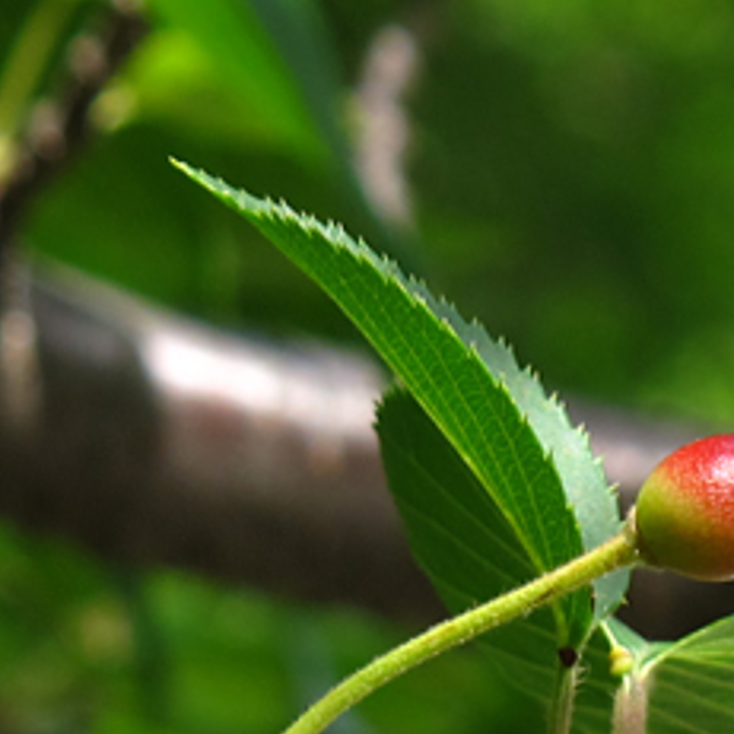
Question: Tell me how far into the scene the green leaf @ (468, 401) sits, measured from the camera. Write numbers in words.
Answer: one hundred fifty-two millimetres

